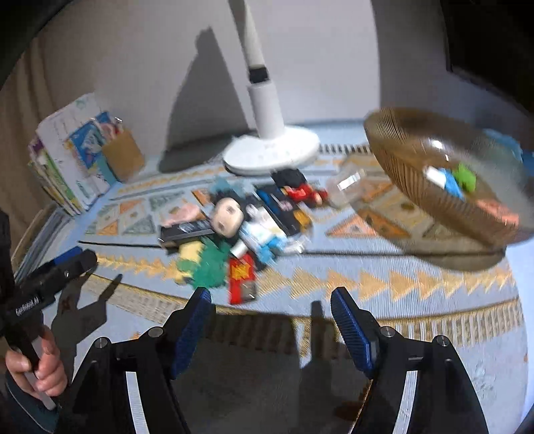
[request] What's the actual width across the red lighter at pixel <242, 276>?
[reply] ~2.1 cm
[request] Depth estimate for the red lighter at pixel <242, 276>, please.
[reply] ~16.4 cm
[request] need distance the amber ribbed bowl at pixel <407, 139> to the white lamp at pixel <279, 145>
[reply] ~20.1 cm
